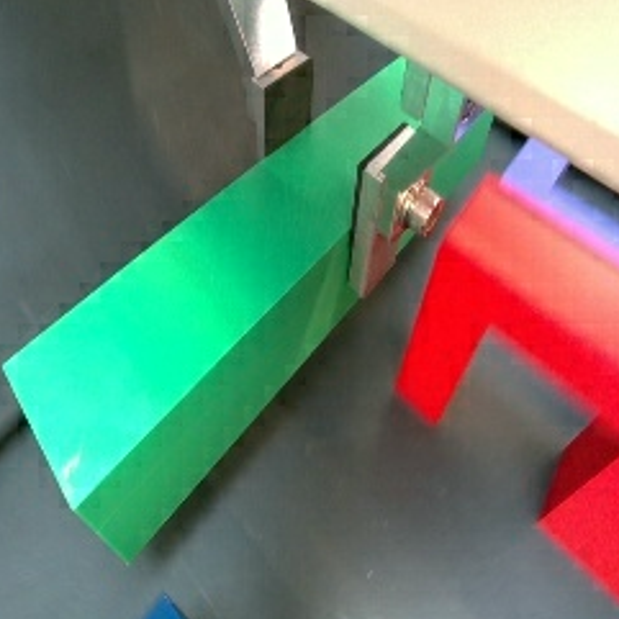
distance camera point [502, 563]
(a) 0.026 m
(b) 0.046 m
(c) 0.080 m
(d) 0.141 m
(d)
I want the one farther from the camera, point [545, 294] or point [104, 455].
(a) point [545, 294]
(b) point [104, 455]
(a)
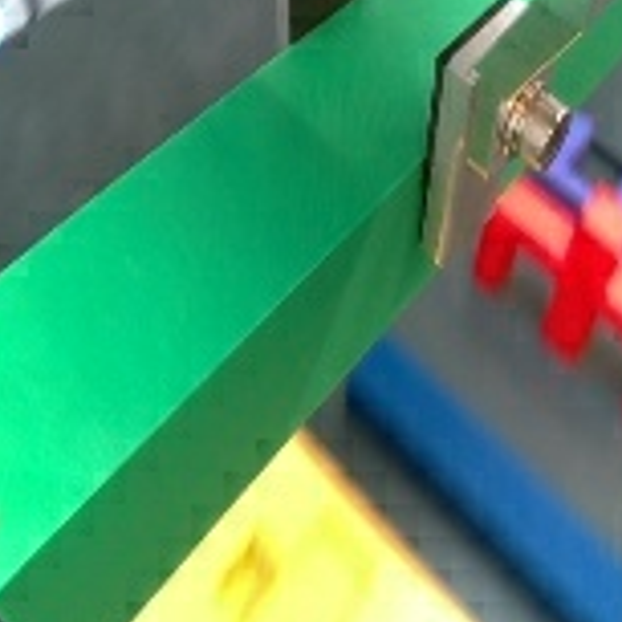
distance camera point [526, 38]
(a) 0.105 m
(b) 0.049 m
(a)
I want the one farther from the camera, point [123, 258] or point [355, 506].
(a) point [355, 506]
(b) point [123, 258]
(a)
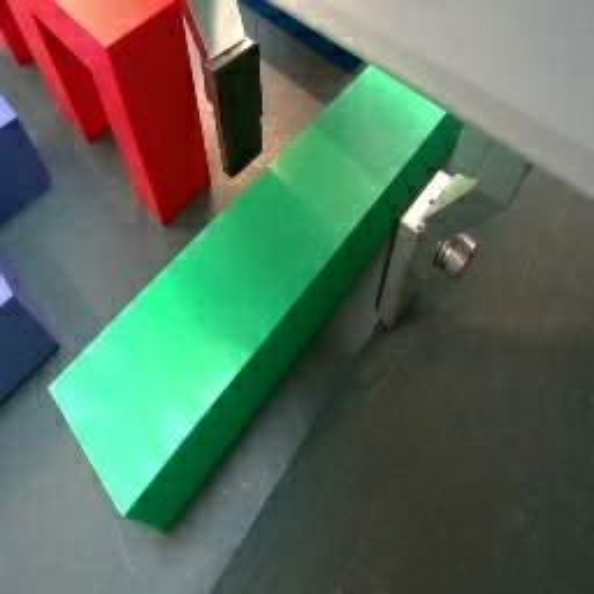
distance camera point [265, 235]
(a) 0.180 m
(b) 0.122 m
(b)
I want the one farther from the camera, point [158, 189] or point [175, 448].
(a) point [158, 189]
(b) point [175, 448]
(a)
